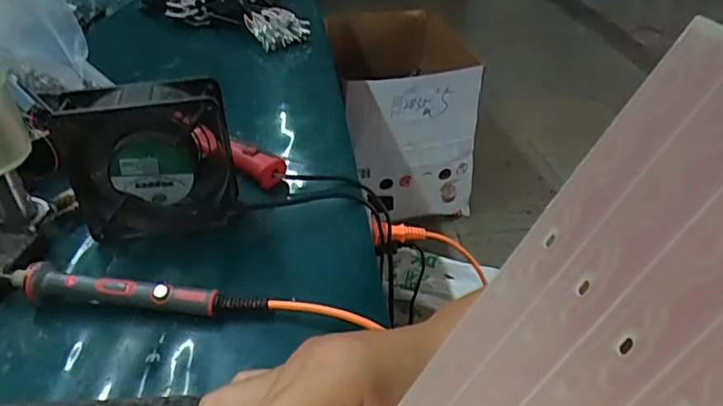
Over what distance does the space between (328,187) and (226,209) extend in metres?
0.096

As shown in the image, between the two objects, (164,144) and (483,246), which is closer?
(164,144)

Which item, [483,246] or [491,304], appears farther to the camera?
[483,246]

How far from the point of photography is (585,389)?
119mm

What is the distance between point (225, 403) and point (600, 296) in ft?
0.547

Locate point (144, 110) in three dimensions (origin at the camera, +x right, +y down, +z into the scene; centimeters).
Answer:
(-15.9, -6.8, 41.5)

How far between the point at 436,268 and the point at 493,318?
0.962 m

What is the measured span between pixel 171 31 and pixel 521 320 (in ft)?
2.883

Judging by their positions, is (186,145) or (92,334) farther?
(186,145)

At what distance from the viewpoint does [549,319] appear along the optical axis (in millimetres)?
134

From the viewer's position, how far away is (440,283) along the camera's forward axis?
1.040 metres

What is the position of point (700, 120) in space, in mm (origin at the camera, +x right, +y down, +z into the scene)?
(68, -17, 114)

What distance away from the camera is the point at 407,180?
1515 mm

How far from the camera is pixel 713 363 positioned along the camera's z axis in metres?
0.098

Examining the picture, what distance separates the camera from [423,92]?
1372 millimetres

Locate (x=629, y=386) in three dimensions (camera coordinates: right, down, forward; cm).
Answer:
(5.2, 3.6, 11.1)

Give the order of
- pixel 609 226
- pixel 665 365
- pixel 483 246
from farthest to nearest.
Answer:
1. pixel 483 246
2. pixel 609 226
3. pixel 665 365

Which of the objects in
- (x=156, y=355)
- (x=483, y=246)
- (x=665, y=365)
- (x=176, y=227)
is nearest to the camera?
(x=665, y=365)

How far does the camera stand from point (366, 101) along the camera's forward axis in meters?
1.348

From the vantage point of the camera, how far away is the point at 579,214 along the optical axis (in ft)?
0.441

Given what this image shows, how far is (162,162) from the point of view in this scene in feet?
1.426

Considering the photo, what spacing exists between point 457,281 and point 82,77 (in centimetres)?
68.2
